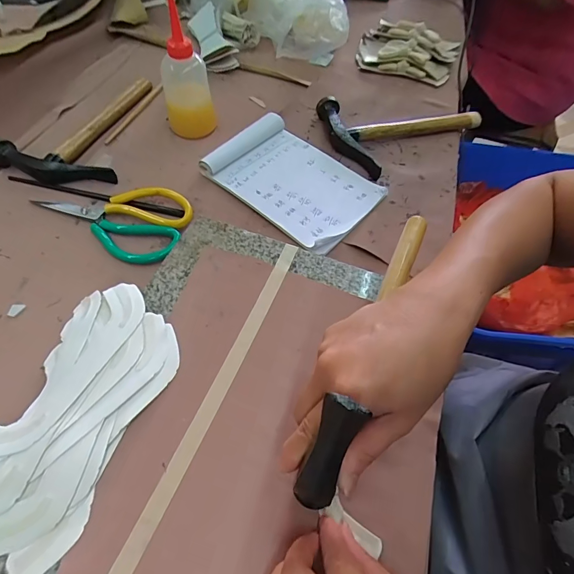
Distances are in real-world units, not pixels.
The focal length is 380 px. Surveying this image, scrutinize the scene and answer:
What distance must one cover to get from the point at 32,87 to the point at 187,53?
0.798 ft

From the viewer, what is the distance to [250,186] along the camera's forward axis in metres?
0.476

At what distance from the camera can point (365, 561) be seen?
246 millimetres

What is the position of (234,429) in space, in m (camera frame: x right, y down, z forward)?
(-0.043, 0.116, 0.308)

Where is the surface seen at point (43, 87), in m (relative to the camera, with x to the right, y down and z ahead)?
(-0.349, -0.286, 0.540)

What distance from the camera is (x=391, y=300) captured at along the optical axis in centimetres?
24.7

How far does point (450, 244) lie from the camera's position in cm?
30.2

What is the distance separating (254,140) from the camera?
0.511m

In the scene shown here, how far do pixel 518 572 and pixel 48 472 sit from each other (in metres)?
0.331

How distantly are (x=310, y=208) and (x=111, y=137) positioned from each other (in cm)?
29.7

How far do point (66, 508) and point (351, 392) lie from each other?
22.4 centimetres

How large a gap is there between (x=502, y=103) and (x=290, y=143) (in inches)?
27.29

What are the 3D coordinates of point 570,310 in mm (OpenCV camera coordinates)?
(601, 51, 800)

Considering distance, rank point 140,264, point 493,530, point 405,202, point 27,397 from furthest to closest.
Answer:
point 405,202 → point 140,264 → point 27,397 → point 493,530

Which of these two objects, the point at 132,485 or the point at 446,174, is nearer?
the point at 132,485

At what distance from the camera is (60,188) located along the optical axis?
45.6 cm

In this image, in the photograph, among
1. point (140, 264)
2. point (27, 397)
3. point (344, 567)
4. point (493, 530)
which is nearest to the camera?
point (344, 567)

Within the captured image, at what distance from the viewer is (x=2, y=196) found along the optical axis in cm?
45.7

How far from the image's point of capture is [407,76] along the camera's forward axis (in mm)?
648

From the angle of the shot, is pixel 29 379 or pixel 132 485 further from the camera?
pixel 29 379

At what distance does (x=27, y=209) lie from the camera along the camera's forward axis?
17.61 inches

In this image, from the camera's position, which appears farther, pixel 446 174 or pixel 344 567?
pixel 446 174

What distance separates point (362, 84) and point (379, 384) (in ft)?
1.896
